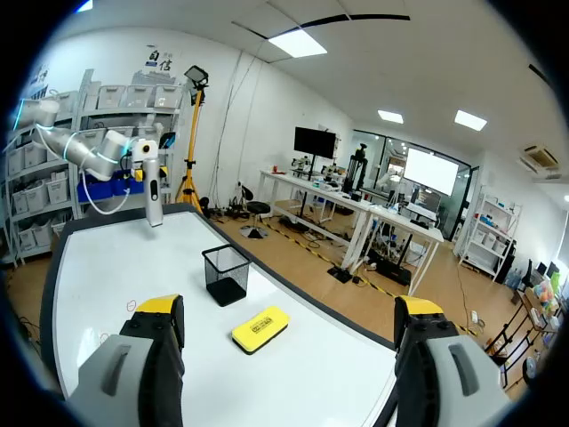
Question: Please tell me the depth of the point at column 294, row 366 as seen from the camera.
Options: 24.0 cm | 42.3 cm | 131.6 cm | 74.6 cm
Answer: 24.0 cm

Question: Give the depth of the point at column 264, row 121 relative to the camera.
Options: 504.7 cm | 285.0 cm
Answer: 285.0 cm

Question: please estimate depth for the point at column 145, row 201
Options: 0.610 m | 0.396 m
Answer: 0.396 m

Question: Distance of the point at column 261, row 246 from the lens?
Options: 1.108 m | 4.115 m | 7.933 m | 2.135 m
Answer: 2.135 m

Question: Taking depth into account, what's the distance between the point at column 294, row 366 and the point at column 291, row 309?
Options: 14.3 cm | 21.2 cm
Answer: 14.3 cm

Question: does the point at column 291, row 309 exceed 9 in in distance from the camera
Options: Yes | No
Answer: Yes

